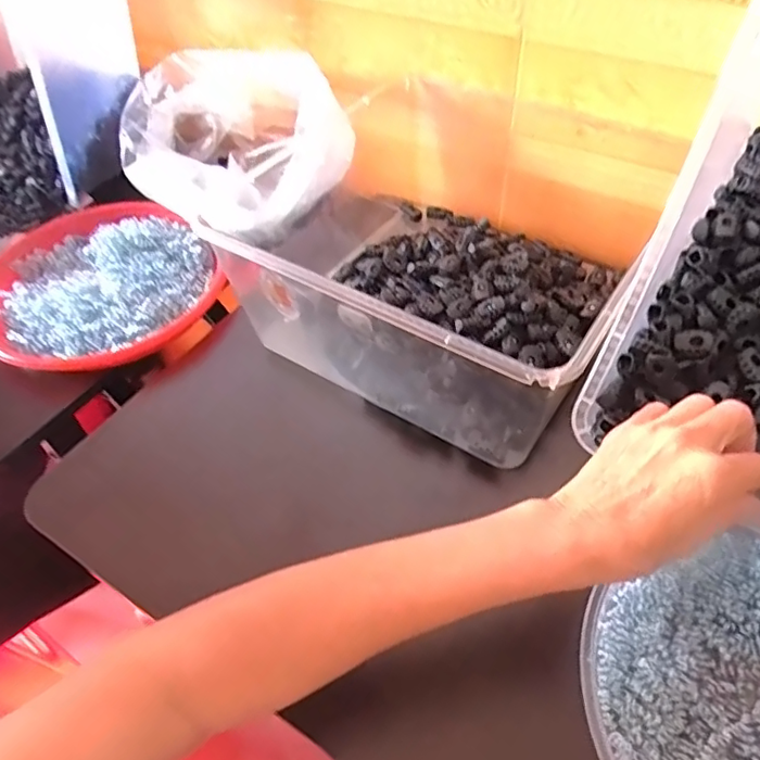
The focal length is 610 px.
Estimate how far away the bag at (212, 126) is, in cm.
63.5
